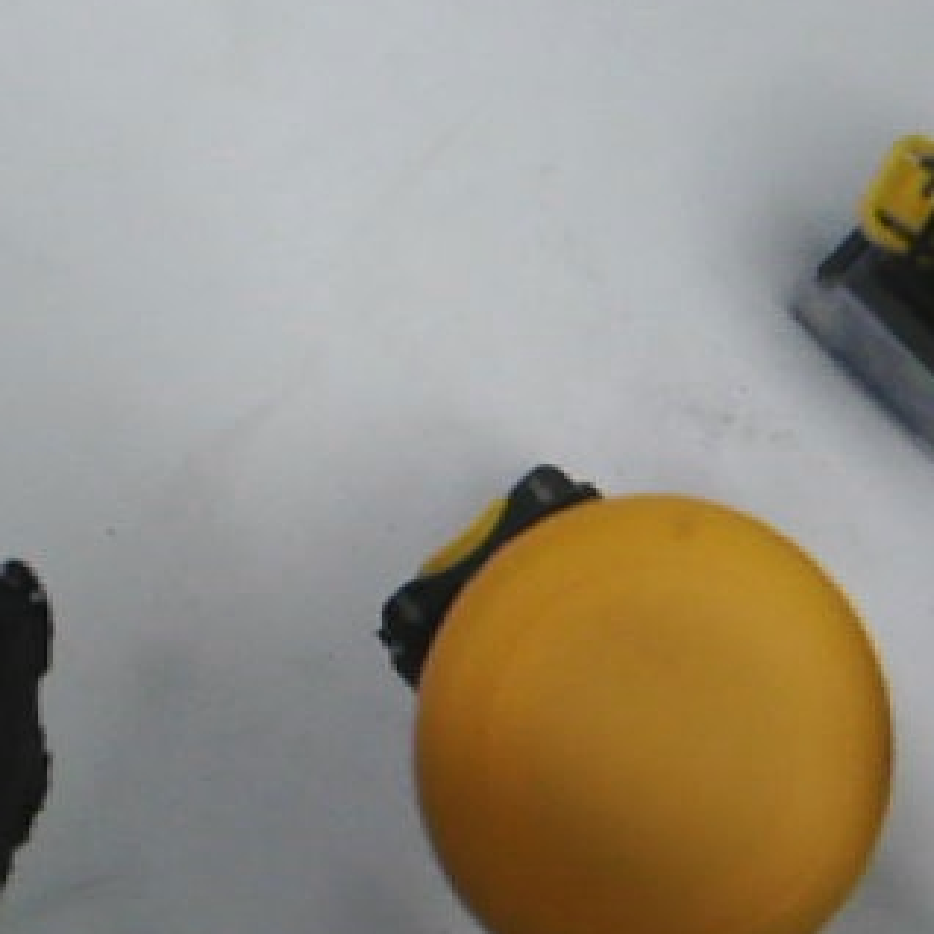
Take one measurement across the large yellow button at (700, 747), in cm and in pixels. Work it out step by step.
True span ≈ 3.7 cm
Edge pixels: (418, 747), (888, 747)
Apparent span = 888 - 418 = 470 px
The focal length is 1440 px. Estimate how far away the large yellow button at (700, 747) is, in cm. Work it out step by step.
Depth = focal length × true span / apparent span = 1440 × 3.7 / 470 = 11.3 cm
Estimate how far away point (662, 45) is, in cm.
19.7
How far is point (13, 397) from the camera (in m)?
0.183
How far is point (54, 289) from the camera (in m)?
0.185
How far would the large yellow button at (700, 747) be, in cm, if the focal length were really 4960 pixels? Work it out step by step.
Depth = focal length × true span / apparent span = 4960 × 3.7 / 470 = 39.0 cm
